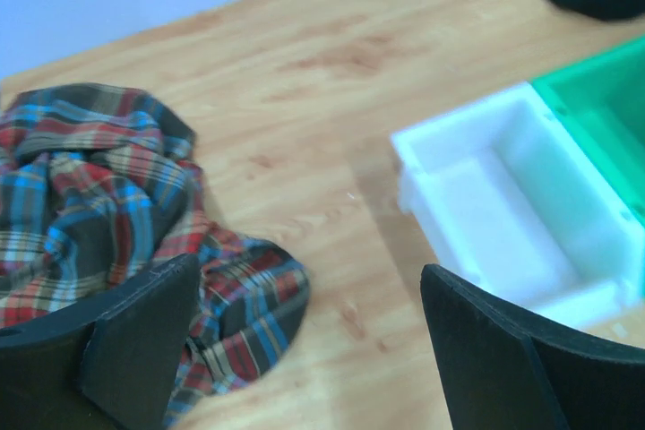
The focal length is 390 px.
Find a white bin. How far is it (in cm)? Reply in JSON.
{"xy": [531, 228], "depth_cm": 33.7}
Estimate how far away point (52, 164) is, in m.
0.323
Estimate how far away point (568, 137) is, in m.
0.282
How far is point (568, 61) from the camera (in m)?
0.399
